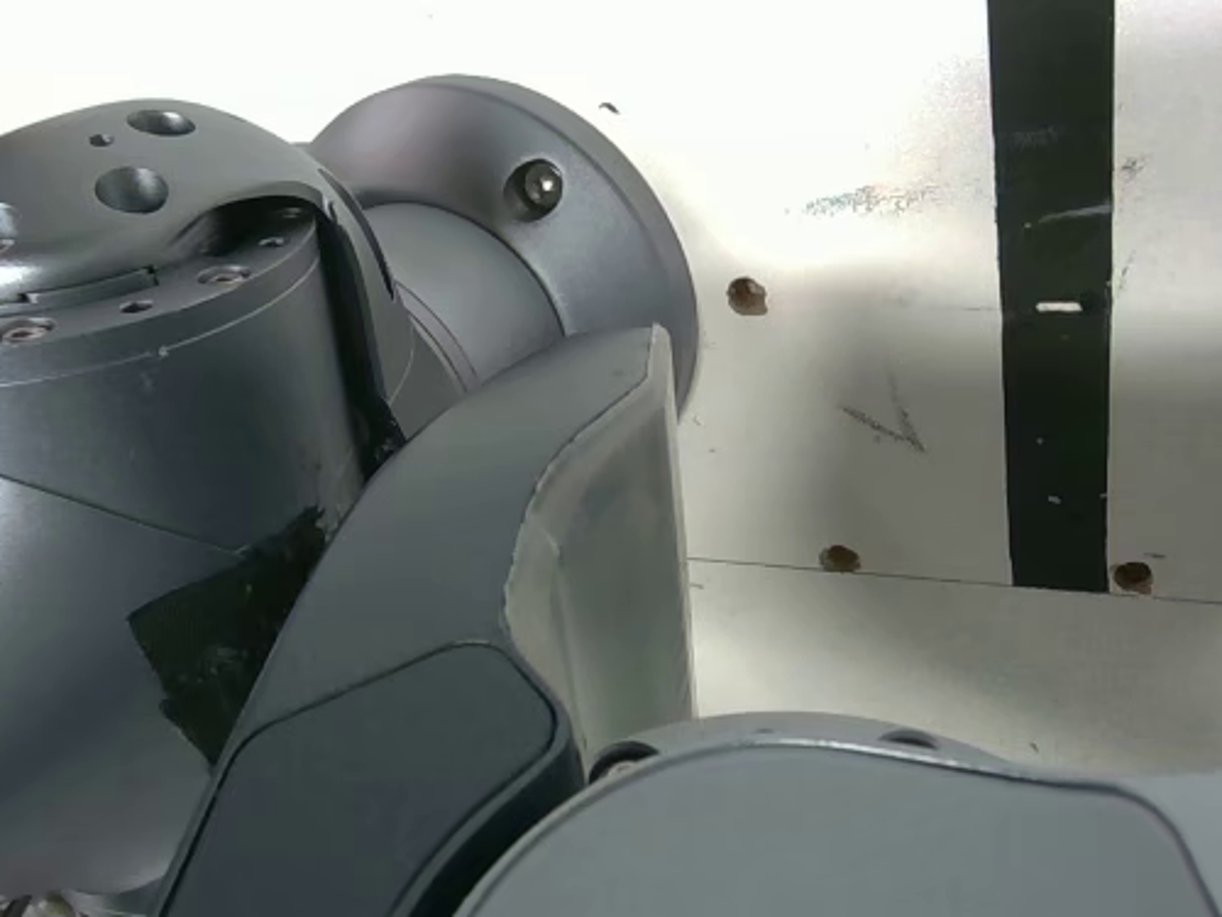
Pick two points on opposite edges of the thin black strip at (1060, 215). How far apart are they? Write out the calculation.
True size: about 1.9 cm
Edge pixels: (998, 215), (1110, 215)
Size in the image = 1110 - 998 = 112 px
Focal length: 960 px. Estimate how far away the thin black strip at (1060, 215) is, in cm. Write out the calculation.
Distance from the camera = focal length * true size / size in the image = 960 * 1.9 / 112 = 16.3 cm
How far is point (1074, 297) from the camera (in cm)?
18.1
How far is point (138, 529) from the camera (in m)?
0.111
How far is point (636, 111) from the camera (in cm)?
19.4
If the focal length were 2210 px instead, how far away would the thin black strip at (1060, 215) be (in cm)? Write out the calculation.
Distance from the camera = focal length * true size / size in the image = 2210 * 1.9 / 112 = 37.5 cm
